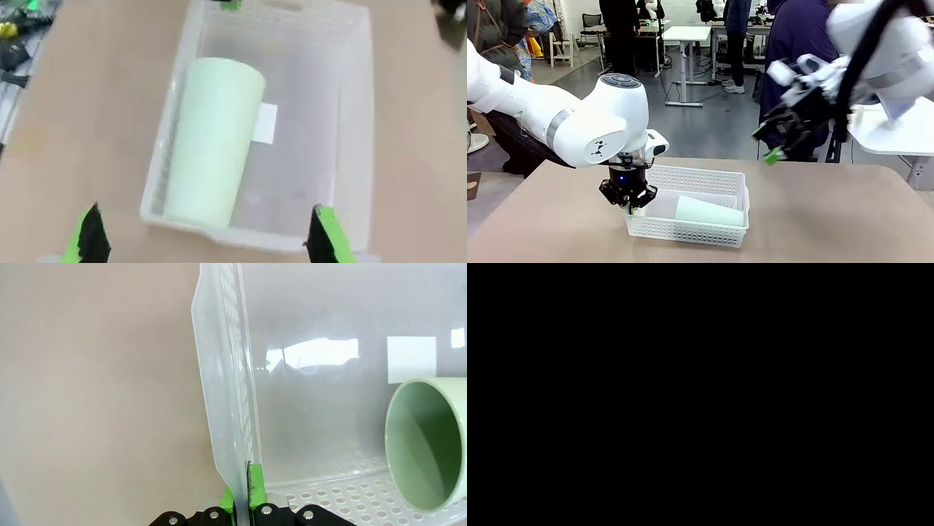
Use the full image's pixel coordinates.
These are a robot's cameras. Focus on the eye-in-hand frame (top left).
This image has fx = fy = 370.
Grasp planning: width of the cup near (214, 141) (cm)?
Roughly 7.2 centimeters.
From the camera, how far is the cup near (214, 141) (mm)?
Roughly 333 millimeters.
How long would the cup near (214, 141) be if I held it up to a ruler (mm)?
Roughly 154 millimeters.
